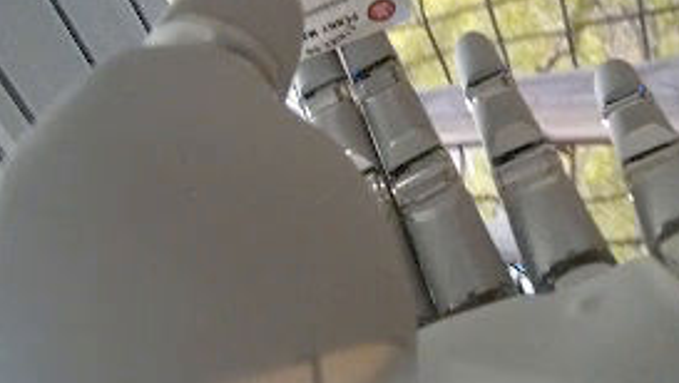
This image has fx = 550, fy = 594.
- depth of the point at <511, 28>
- 57.5 centimeters
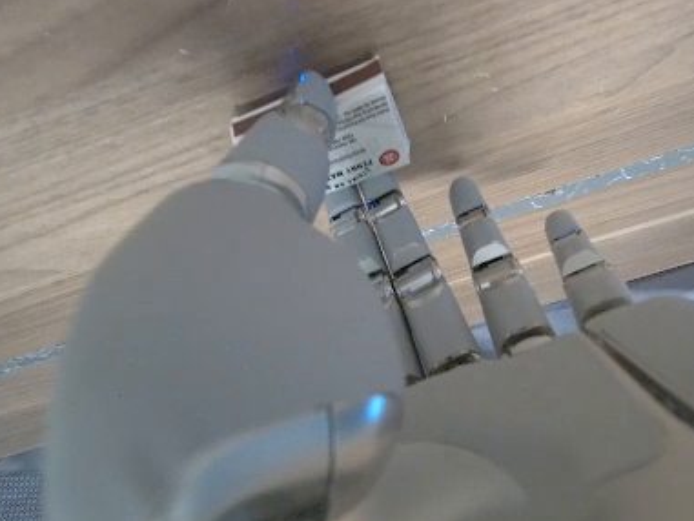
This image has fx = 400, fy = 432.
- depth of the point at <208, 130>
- 15.4 centimeters
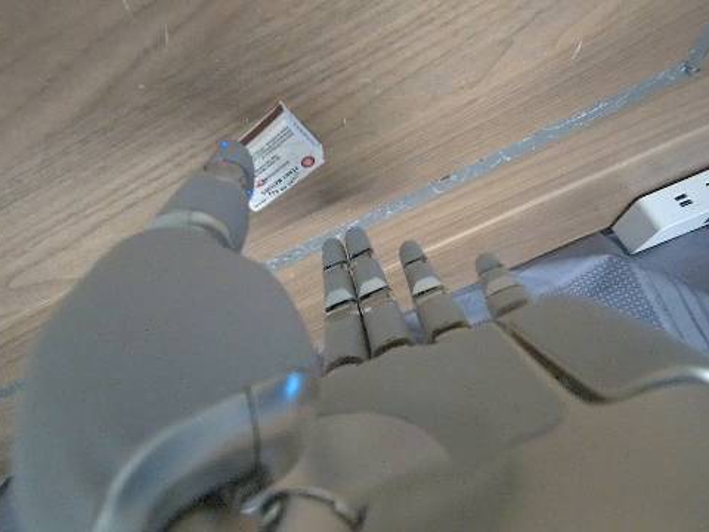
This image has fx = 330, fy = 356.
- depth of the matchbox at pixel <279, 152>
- 16.7 centimeters
